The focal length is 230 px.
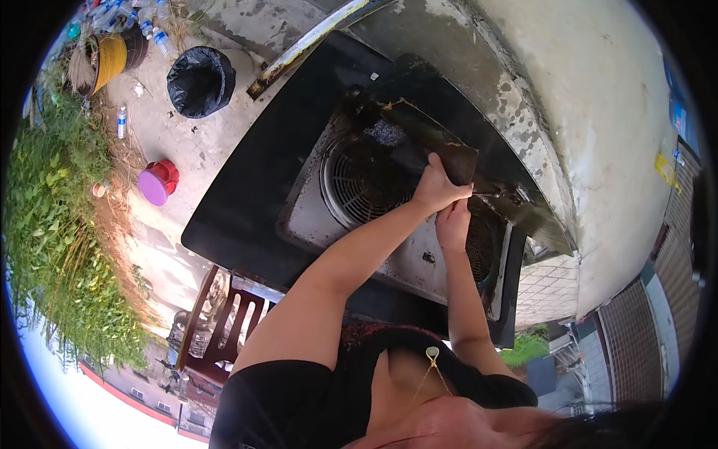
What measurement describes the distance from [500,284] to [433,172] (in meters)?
0.494

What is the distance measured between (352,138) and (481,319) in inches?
17.51

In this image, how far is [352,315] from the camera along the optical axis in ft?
1.094

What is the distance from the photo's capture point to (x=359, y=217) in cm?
43.7

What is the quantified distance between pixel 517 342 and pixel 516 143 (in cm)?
392.0

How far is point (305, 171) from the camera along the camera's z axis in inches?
15.54

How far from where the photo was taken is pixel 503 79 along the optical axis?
53.0cm

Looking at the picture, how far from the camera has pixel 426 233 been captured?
0.510 metres

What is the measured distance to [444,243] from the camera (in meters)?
0.384

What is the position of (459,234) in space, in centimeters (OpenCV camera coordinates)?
(18.2, 1.0, 37.4)

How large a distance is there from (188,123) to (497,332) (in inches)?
60.23

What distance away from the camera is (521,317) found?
6.494 ft

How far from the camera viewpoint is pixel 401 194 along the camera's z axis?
488 mm

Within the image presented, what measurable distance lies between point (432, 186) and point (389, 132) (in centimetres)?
16.3

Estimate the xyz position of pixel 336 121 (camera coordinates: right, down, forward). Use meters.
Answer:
(-0.040, -0.221, 0.440)

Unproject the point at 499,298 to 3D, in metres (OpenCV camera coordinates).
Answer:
(0.445, 0.216, 0.591)

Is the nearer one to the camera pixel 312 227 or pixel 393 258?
pixel 312 227

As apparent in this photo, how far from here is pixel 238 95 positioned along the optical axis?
0.762 m

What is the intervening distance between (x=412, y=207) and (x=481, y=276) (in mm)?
399
